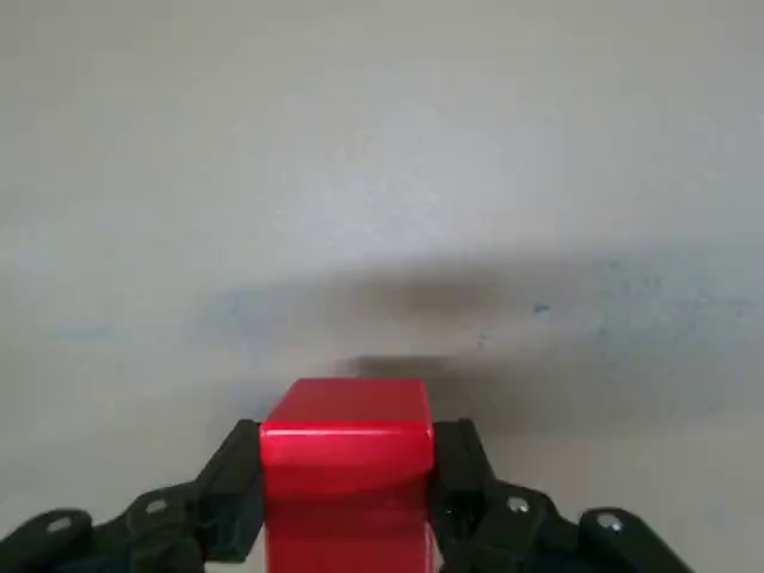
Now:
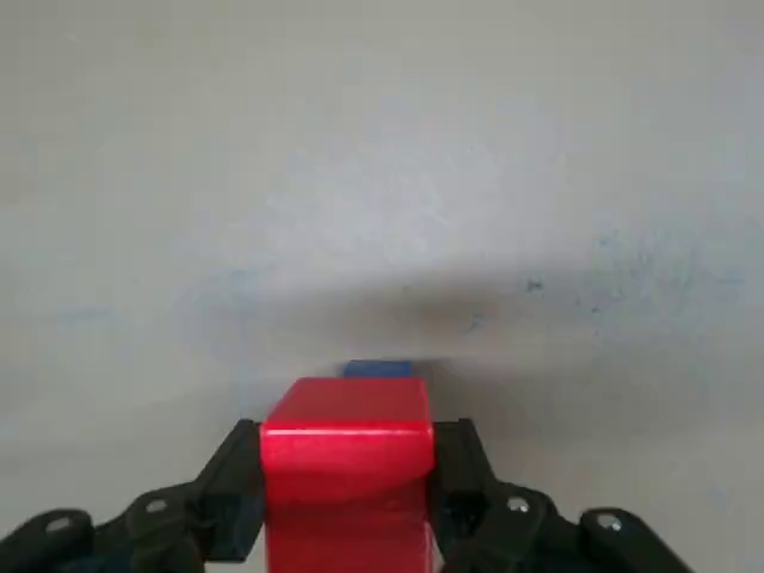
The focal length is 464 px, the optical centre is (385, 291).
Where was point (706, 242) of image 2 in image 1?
[715, 266]
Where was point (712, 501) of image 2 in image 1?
[716, 522]
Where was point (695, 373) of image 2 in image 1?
[701, 395]
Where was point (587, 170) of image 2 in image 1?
[596, 191]
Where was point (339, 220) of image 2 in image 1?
[345, 241]
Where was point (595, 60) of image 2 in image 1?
[605, 80]
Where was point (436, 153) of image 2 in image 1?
[443, 174]
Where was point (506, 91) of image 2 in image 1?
[515, 111]
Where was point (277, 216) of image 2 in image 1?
[283, 236]
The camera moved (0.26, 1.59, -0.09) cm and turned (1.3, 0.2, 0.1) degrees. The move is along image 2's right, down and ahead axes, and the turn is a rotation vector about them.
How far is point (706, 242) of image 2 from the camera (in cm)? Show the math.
Same point in image 1: (715, 266)
Lens distortion: small
With the camera's turn undone = (715, 266) rotated by (-1.3, -0.2, -0.1) degrees = (712, 276)
Shift in y = 276 − 242 = 34 px
Pixels from centre = 276 − 291 = -15 px
Depth = (focal length × move down − pixels from centre × move ahead) ÷ shift = (464 × 1.59 − (-15) × (-0.09)) ÷ 34 = (737.76 − 1.35) ÷ 34 = 736.41 ÷ 34 = 21.7 cm
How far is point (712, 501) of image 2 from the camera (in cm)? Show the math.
Same point in image 1: (716, 522)
Lens distortion: small
With the camera's turn undone = (716, 522) rotated by (-1.3, -0.2, -0.1) degrees = (718, 534)
Shift in y = 534 − 501 = 33 px
Pixels from centre = 534 − 291 = 243 px
Depth = (focal length × move down − pixels from centre × move ahead) ÷ shift = (464 × 1.59 − 243 × (-0.09)) ÷ 33 = (737.76 − (-21.87)) ÷ 33 = 759.63 ÷ 33 = 23.0 cm
